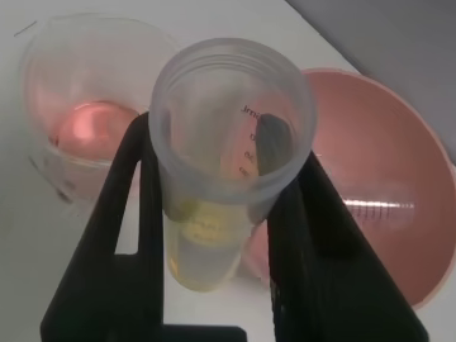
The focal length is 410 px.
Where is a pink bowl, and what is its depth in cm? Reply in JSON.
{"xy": [380, 153], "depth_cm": 28.6}
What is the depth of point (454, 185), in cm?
24.9
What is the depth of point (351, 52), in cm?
34.7
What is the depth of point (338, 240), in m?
0.082
